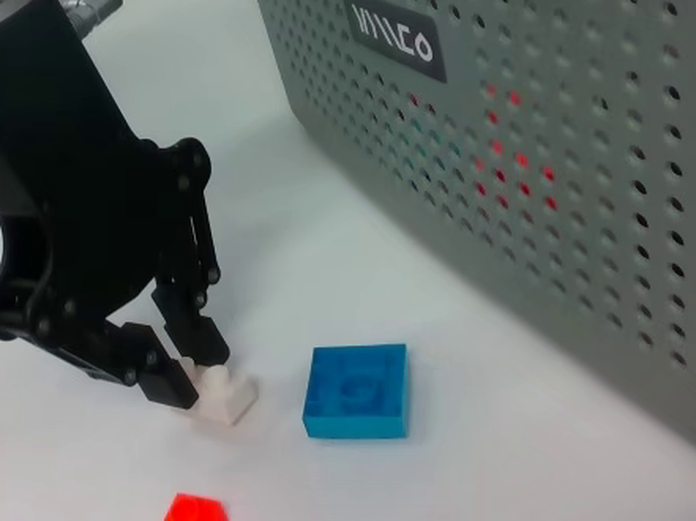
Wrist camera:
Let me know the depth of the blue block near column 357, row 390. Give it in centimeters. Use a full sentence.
From the viewpoint of this photo, the blue block near column 357, row 390 is 30.8 cm away.

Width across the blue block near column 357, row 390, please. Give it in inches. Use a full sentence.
The real-world width of the blue block near column 357, row 390 is close to 1.3 in.

